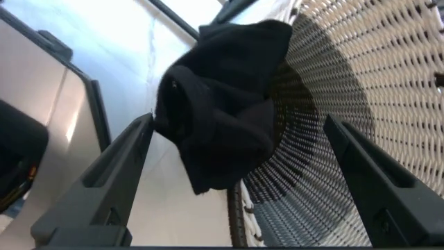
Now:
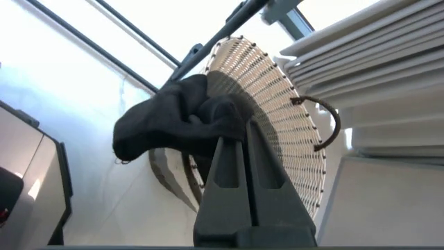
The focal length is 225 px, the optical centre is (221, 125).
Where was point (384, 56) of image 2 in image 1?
out of view
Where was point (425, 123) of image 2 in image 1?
out of view
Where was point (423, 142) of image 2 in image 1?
out of view
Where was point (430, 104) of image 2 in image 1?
out of view
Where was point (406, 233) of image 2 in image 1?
out of view
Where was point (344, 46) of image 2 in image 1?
out of view
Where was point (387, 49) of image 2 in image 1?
out of view
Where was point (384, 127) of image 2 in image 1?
out of view
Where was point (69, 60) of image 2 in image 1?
out of view
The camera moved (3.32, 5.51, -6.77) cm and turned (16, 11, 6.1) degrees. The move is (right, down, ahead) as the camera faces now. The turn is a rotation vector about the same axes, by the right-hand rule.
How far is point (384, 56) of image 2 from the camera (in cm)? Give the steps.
In image 1: out of view, so can't triangulate
Depth ≈ 91.4 cm
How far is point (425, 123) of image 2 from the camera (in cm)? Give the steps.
In image 1: out of view, so can't triangulate
Depth ≈ 109.7 cm
